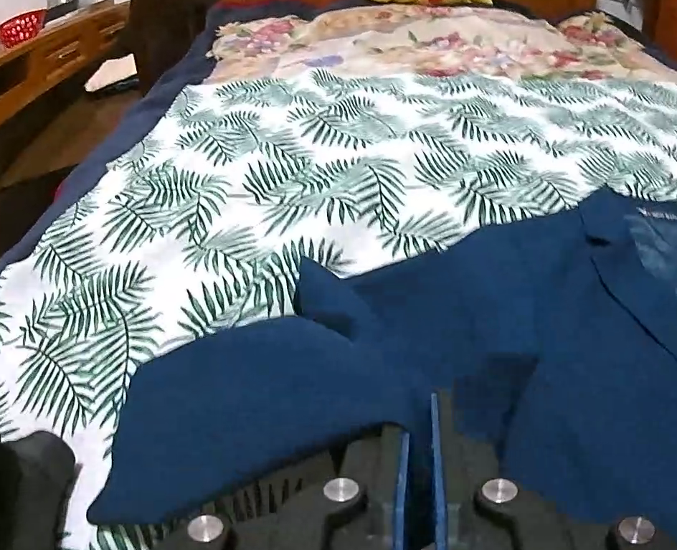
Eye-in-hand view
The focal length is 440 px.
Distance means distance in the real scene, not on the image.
The distance separating the spot at pixel (254, 69) and the spot at pixel (505, 523) is roughly 40.7 inches.
The depth of the spot at pixel (442, 318) is 11.2 inches.
Comparing how far the spot at pixel (254, 69) and the spot at pixel (401, 6) are from the camera, the farther is the spot at pixel (401, 6).
